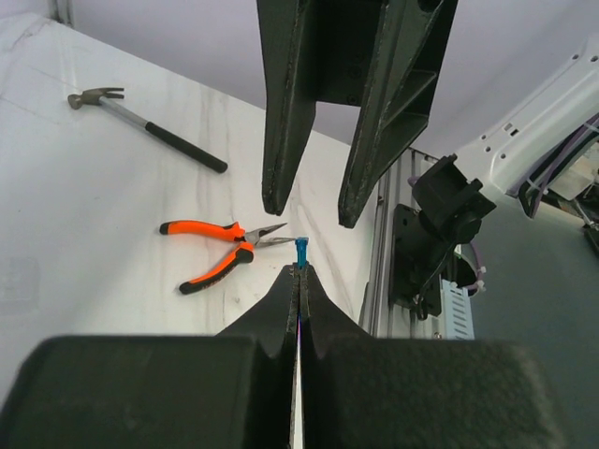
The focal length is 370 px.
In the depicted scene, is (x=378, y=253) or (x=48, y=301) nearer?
(x=48, y=301)

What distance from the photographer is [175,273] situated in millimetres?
393

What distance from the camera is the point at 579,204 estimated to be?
30.28 inches

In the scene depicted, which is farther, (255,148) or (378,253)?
(255,148)

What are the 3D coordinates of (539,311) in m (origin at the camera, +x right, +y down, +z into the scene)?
(0.357, 0.126, 0.539)

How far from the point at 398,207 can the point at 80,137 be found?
1.550 feet

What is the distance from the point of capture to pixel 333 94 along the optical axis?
0.603 ft

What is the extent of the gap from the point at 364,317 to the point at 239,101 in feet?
1.515

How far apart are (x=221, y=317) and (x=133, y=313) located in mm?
84

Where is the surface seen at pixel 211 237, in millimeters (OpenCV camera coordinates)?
(-105, 13, 442)

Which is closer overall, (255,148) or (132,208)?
(132,208)

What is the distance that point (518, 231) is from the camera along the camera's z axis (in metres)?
0.668

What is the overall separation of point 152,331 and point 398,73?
31.6 centimetres

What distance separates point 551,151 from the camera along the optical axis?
0.400m

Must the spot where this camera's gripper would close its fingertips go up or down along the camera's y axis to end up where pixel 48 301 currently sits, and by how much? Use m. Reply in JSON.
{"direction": "down", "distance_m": 0.051}

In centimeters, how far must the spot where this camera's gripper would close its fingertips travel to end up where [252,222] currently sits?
33.6

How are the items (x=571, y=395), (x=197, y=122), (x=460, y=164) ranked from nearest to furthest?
(x=460, y=164), (x=571, y=395), (x=197, y=122)

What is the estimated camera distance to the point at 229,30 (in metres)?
0.646

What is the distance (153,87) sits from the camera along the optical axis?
2.052 ft

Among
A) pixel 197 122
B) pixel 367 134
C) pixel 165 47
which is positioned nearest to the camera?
pixel 367 134

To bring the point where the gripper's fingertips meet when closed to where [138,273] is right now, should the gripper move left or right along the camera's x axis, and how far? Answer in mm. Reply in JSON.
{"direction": "left", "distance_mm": 162}

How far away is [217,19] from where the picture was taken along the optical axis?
642 mm

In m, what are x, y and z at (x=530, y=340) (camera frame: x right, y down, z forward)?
(0.313, 0.155, 0.492)

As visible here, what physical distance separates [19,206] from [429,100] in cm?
42.5

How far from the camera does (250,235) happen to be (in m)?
0.438

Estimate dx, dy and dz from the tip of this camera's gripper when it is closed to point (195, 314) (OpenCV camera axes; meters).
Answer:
(-0.099, 0.071, 0.218)

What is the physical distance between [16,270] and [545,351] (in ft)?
2.061
